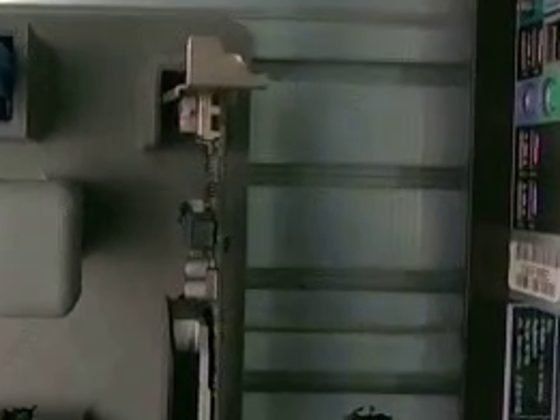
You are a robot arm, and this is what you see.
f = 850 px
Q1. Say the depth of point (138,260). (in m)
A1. ~0.314 m

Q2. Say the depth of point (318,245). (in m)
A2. ~0.330 m

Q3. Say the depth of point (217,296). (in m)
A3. ~0.243 m

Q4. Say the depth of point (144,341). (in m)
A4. ~0.316 m

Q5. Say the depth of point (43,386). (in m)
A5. ~0.310 m

